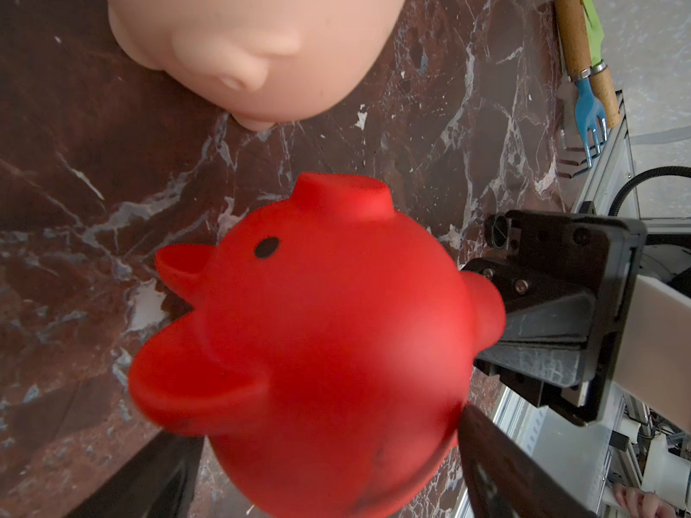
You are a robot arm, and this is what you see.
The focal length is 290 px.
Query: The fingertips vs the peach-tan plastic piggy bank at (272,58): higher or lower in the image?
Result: Lower.
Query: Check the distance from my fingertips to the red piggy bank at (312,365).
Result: Roughly 4 cm.
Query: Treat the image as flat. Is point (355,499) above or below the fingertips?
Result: Below.
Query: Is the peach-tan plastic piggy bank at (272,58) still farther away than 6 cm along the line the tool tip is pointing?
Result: No.
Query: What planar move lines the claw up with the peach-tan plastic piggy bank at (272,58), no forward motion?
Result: 1 cm to the left, then 10 cm up.
